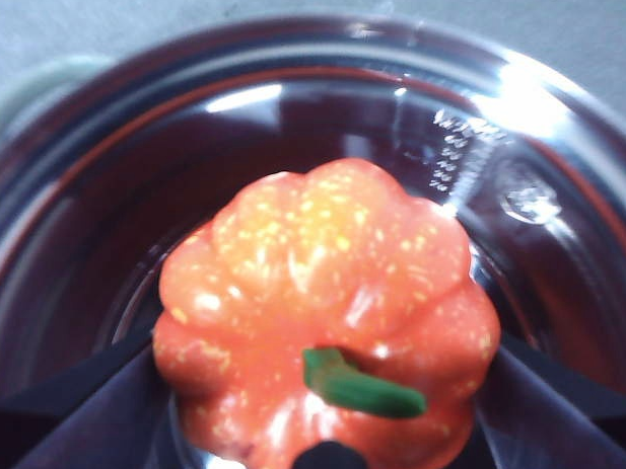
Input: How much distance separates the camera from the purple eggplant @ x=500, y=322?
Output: Not found
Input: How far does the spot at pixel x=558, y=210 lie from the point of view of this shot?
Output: ~6.1 inches
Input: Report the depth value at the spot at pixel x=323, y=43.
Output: ~6.5 inches
